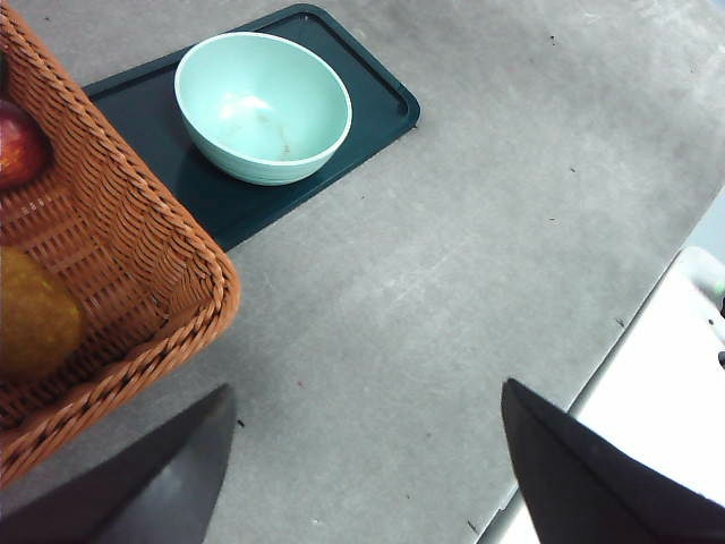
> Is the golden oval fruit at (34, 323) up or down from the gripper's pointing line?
Down
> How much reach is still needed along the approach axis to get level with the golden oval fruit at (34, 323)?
125 mm
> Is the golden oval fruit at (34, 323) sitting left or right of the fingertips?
Left
